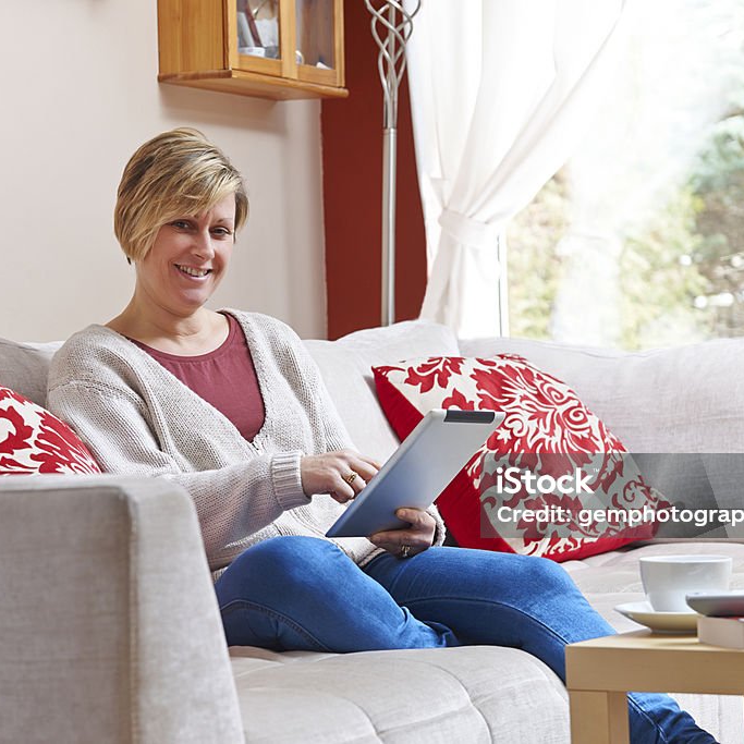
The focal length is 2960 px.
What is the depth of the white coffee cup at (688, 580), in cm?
306.2
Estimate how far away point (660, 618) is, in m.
3.040
